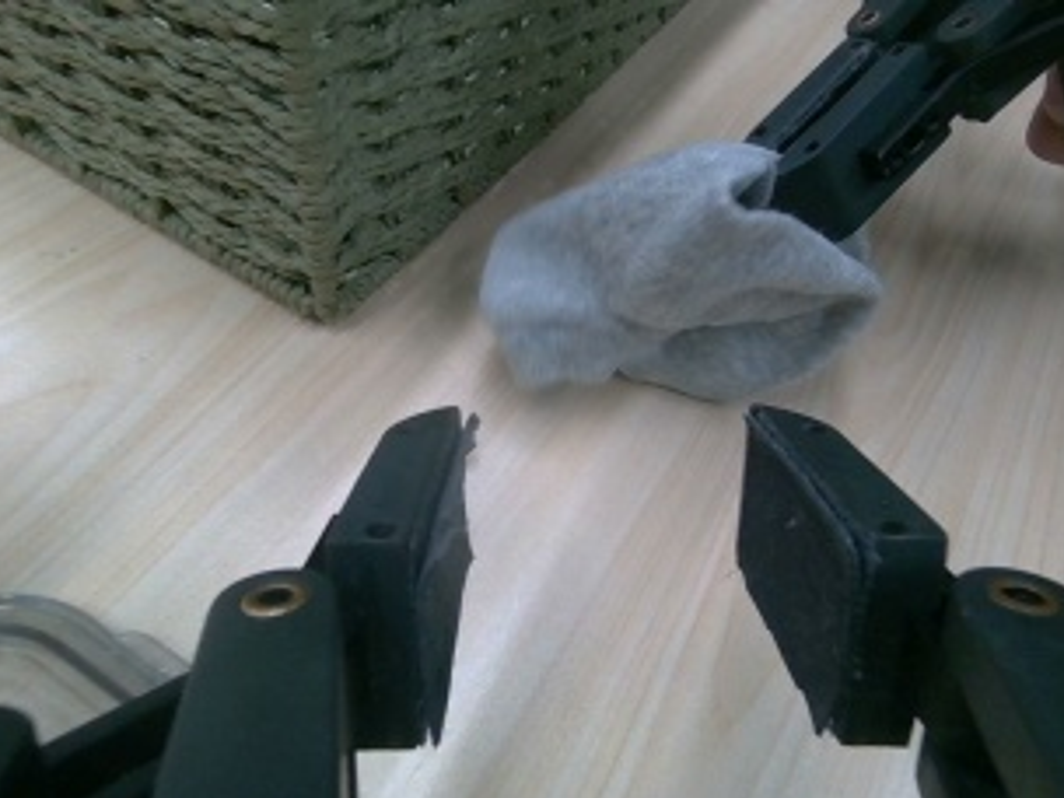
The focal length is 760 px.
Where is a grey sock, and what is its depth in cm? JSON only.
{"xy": [659, 285], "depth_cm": 16.1}
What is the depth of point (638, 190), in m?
0.156
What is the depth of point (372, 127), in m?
0.174
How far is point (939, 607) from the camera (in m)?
0.064
